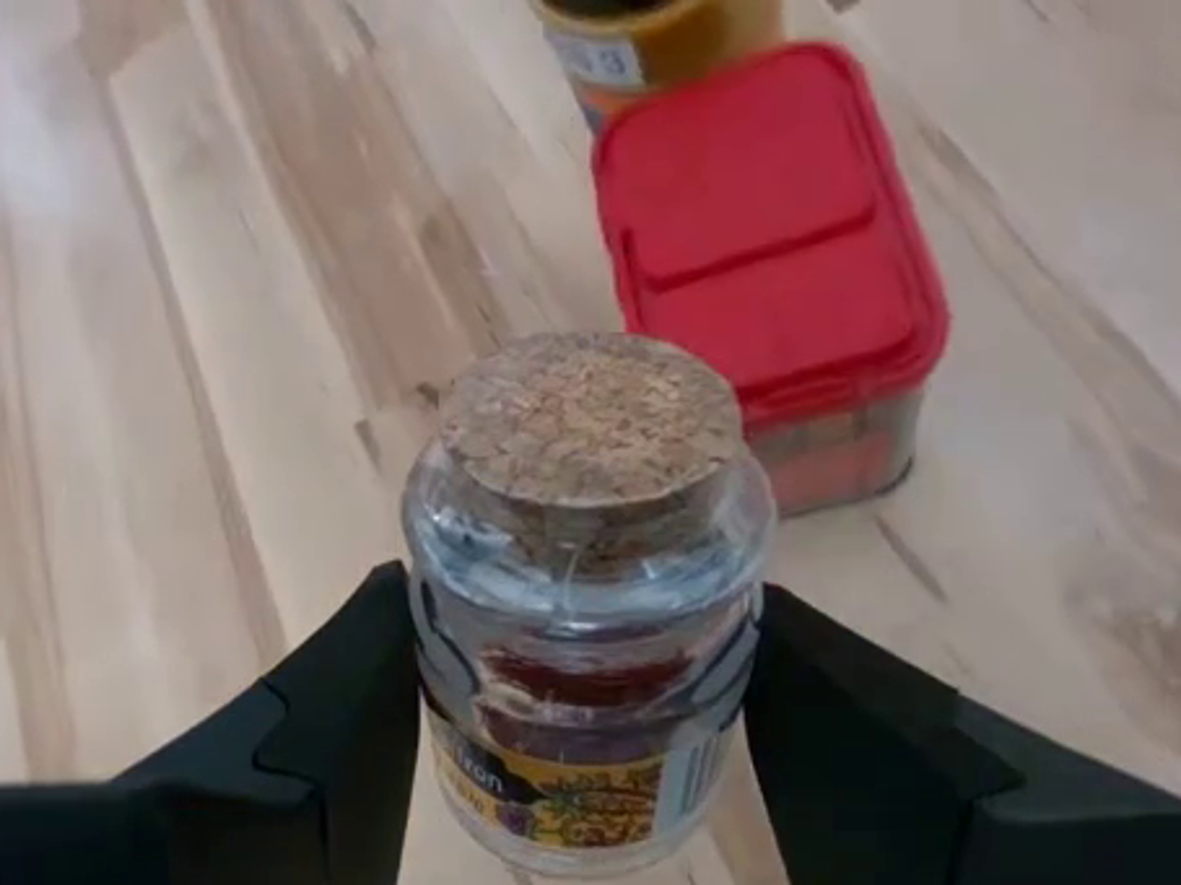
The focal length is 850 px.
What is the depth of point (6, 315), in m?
0.334
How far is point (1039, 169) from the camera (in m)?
0.200
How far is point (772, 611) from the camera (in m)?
0.095
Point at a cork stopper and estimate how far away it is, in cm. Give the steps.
Location: (593, 424)
Endpoints: (447, 454), (735, 454)
Apparent span = 735 - 447 = 288 px
Real span ≈ 2.7 cm
Depth = focal length × real span / apparent span = 850 × 2.7 / 288 = 8.0 cm
